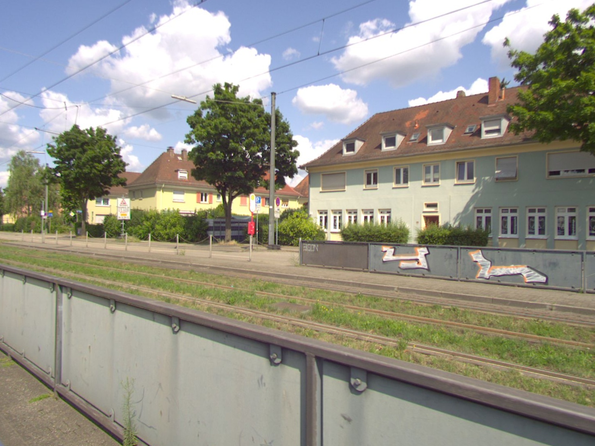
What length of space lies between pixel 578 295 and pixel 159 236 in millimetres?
33778

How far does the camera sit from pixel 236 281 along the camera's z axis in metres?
11.8

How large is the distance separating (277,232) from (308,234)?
2.67 metres

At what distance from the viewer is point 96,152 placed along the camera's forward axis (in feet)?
144

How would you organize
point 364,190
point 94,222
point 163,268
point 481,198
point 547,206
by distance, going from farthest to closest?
point 94,222, point 364,190, point 481,198, point 547,206, point 163,268

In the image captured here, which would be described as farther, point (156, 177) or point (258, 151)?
point (156, 177)

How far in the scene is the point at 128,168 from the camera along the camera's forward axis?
47.0 m

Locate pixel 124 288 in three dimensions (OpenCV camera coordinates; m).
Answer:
(-4.55, 1.66, 10.58)

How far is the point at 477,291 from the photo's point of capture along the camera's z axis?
907cm

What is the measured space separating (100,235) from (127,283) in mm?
39306

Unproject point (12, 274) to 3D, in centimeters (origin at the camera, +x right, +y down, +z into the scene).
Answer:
(-994, 173, 1392)

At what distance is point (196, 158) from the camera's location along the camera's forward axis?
3107 centimetres

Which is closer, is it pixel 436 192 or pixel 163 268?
pixel 163 268

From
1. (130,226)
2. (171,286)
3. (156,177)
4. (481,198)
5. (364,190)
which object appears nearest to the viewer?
(171,286)

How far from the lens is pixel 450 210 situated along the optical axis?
1025 inches

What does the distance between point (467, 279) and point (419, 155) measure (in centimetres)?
1828

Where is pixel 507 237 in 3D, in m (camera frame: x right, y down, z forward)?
(12.27, 0.84, 24.01)

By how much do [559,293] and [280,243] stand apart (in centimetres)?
2282

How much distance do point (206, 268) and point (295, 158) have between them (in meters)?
16.6

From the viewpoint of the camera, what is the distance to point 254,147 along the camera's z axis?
92.1 feet

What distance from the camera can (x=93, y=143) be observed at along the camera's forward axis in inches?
1643

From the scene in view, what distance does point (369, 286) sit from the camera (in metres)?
10.1
